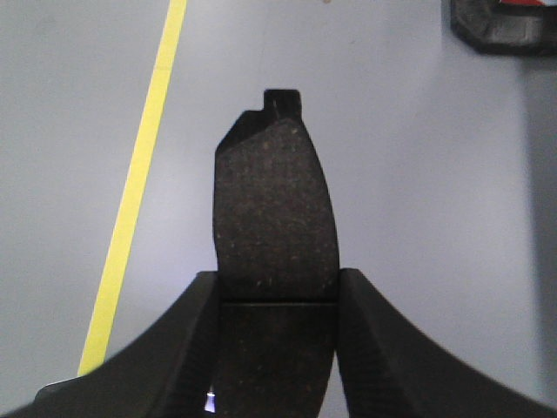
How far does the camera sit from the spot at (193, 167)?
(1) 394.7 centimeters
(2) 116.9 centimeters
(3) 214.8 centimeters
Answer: 2
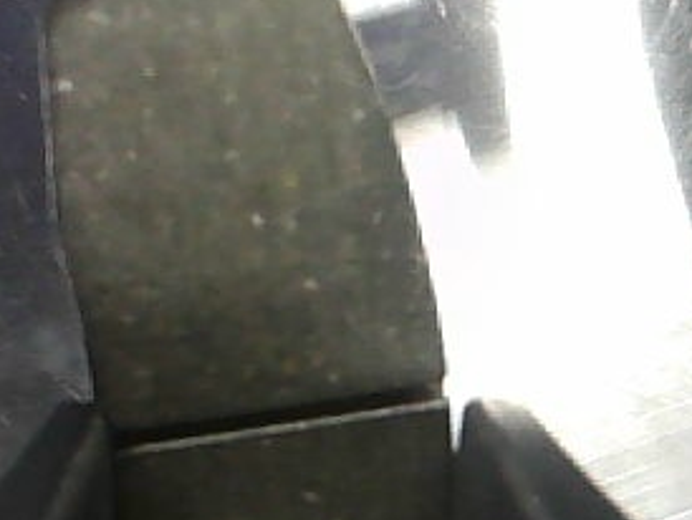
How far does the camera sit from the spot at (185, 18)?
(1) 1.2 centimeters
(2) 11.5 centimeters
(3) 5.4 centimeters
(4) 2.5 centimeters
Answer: 2
